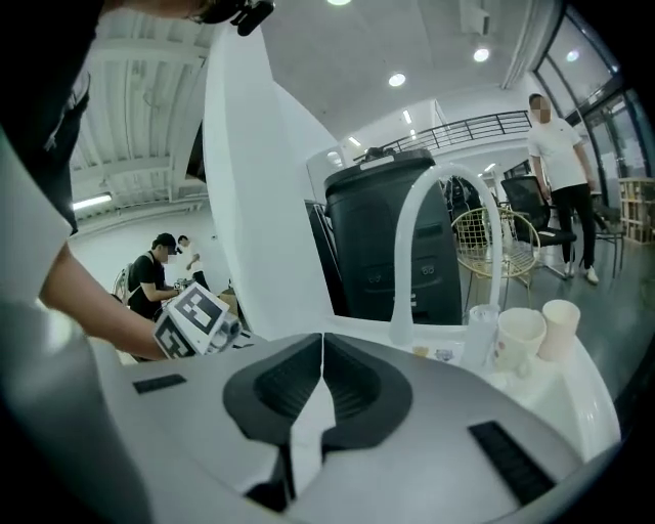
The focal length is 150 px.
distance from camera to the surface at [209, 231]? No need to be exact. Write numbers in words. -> Two hundred ninety-eight centimetres.
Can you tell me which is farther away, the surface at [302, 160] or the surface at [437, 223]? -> The surface at [302, 160].
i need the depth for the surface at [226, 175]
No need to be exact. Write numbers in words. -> Thirty-four centimetres.
